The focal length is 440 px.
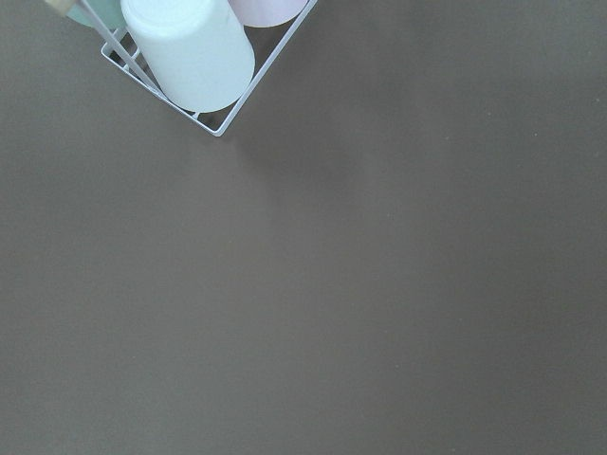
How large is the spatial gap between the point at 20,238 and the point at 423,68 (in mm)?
411

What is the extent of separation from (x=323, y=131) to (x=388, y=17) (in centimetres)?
12.7

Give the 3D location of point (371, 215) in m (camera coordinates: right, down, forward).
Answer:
(0.063, -0.014, 0.413)

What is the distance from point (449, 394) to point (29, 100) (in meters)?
0.479

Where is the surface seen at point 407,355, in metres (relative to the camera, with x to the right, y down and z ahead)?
(0.095, 0.116, 0.408)

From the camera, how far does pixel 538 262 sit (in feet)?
1.353

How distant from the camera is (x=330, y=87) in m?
0.418

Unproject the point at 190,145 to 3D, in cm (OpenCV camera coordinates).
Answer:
(-10.7, -8.0, 41.5)

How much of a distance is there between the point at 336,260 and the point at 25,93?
0.334 m

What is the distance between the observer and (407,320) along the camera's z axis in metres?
0.409

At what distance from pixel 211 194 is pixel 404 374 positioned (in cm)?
24.4

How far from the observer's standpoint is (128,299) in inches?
16.07

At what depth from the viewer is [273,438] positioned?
0.403 meters

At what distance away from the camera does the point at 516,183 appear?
415 mm

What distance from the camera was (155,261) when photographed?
0.410 metres

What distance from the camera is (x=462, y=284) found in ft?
1.348

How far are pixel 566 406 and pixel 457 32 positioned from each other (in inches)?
14.39

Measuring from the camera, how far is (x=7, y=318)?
0.407 meters
